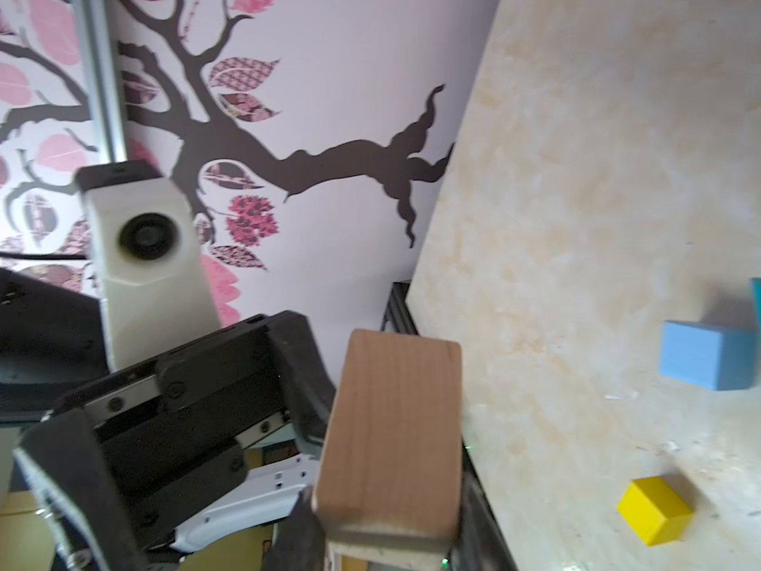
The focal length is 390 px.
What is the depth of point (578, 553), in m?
0.311
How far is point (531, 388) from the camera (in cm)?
37.2
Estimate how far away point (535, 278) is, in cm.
37.6
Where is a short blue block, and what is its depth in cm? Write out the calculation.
Position in the image: (706, 351)
Opposite edges: (705, 387), (711, 325)
Size in pixels = sqrt((711 - 705)^2 + (387 - 325)^2) = 62 px
Actual size: about 3.1 cm
Distance from the camera = focal length * actual size / size in pixels = 390 * 3.1 / 62 = 19.5 cm
